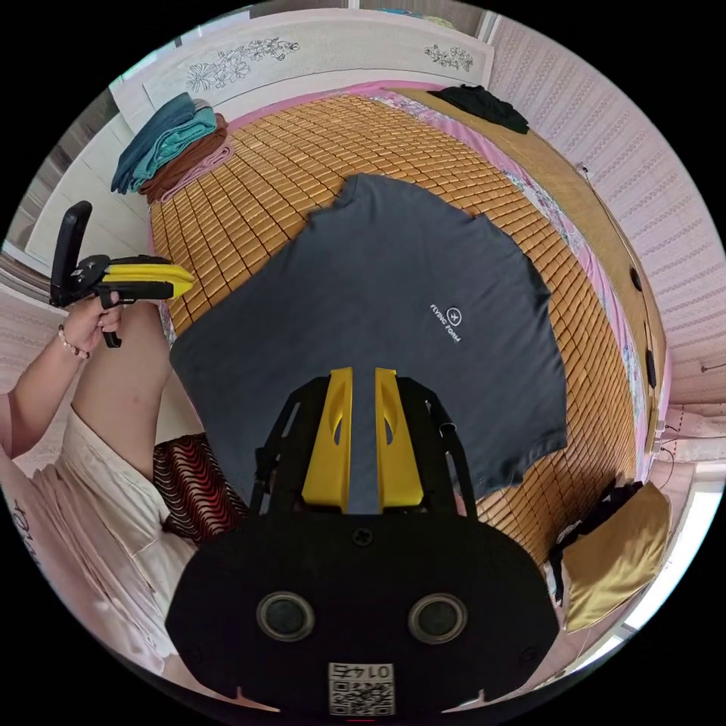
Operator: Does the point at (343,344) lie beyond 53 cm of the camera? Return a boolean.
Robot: false
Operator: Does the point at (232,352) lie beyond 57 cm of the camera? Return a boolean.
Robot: false
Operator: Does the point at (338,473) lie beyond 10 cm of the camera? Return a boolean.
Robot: false
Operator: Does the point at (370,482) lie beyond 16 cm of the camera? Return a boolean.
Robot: true
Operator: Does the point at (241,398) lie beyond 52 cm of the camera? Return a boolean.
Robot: false
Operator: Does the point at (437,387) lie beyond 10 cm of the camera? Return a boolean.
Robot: true
